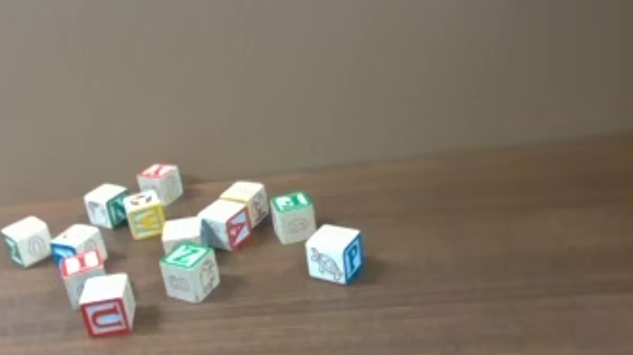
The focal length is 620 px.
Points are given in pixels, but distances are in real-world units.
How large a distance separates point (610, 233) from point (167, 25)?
0.417 meters

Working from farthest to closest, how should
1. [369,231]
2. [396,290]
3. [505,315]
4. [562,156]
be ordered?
[562,156]
[369,231]
[396,290]
[505,315]

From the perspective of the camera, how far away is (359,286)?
44.5cm

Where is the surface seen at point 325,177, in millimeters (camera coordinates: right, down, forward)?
(7, 0, 619)

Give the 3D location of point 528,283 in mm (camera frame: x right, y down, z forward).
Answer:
(143, 72, 430)

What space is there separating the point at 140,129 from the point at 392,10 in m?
0.272

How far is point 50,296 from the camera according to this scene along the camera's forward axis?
47.3cm

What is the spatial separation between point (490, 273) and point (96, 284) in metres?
0.275

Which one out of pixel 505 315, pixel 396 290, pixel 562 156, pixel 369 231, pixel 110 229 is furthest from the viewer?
pixel 562 156

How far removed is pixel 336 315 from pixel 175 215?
0.740ft

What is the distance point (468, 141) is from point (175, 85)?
0.979ft

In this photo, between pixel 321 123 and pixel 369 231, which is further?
pixel 321 123

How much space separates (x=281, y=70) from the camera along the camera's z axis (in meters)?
0.604

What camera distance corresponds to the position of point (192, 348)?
401 mm

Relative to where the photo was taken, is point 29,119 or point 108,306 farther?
point 29,119

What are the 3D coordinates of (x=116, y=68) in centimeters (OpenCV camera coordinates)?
(-19.6, -10.7, 59.7)

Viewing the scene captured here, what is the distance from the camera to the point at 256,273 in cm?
47.3

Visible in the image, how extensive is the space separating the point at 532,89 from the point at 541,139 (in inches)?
2.15

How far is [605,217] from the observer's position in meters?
0.496

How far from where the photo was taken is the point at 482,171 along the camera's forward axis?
59.4 cm

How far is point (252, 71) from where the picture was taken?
1.977 ft

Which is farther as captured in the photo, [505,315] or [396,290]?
[396,290]

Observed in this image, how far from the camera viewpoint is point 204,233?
0.497m
